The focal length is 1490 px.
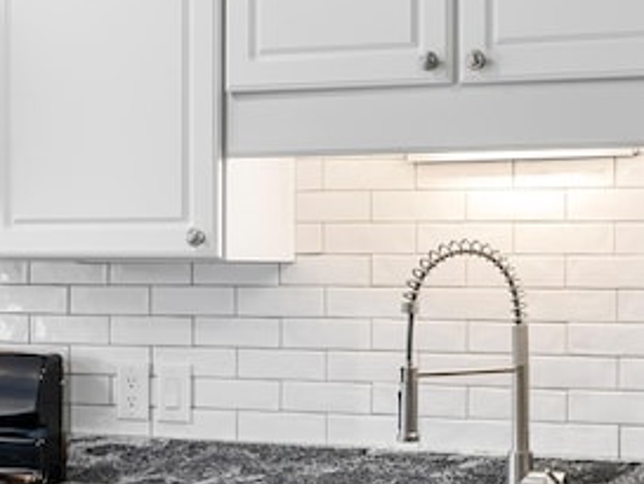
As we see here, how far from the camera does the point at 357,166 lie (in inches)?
117

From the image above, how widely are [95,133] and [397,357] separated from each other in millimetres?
710

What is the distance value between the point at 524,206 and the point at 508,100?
14.6 inches

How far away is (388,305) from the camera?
293 cm

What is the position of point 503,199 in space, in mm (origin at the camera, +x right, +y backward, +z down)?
(345, -2829, -81)

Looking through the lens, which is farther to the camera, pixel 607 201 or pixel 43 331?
pixel 43 331

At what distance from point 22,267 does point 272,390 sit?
64cm

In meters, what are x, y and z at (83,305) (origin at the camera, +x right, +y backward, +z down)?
(-0.50, -3.22, 0.14)

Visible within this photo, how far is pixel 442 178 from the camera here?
113 inches

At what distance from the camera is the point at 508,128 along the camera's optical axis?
8.17 ft

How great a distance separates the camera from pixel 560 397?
2.77m

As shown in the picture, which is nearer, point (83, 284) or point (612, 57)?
point (612, 57)

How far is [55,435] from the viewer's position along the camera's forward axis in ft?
10.4

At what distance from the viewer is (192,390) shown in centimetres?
310

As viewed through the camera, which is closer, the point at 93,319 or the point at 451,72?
the point at 451,72

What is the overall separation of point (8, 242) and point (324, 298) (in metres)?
0.61

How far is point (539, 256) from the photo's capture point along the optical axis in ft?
9.19

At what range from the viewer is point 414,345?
2865mm

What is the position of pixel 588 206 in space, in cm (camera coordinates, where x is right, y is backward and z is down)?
(50, -276, -7)

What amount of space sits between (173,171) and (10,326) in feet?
2.45

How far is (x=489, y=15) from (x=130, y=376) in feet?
3.79
